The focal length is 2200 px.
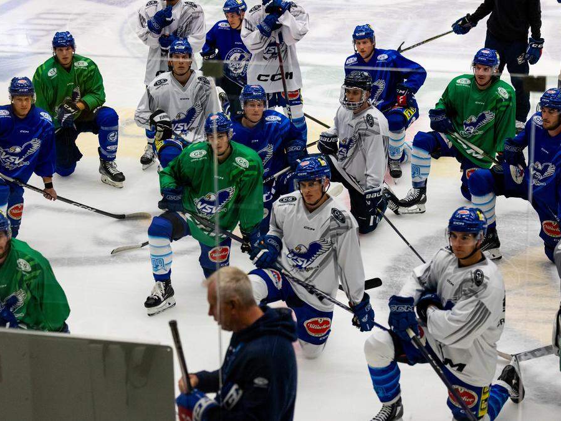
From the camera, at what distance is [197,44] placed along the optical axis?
13760 mm

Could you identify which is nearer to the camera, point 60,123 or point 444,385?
point 444,385

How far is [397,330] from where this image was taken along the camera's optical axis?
25.3 feet

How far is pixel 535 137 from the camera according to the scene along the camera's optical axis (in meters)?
8.74

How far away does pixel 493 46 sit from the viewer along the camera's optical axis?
46.1 ft

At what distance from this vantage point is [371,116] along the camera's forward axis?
1111cm

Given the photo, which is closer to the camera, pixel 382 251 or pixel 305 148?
pixel 382 251

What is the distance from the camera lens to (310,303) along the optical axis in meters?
8.73

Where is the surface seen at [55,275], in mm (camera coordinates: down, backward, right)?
(238, -8004, -817)

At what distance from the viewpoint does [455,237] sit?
7.72m

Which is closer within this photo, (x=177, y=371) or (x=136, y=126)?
(x=177, y=371)

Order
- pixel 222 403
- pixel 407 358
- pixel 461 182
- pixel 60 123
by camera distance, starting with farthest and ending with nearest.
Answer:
pixel 60 123 > pixel 461 182 > pixel 407 358 > pixel 222 403

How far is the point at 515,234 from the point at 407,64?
183 inches

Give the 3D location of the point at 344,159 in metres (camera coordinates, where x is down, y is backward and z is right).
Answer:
(-0.26, -11.19, 0.32)

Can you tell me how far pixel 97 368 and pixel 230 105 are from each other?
222cm

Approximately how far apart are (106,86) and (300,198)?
3048 millimetres

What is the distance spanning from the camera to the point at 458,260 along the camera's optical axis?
7.77 meters

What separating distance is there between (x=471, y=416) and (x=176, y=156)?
8.73ft

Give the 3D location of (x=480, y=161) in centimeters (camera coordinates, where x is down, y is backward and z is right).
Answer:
(-23, -1045, 95)

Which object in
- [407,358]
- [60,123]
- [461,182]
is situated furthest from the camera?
[60,123]

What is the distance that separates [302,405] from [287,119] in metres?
3.58

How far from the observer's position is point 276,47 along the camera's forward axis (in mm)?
13055

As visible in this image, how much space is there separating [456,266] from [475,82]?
3.05 m
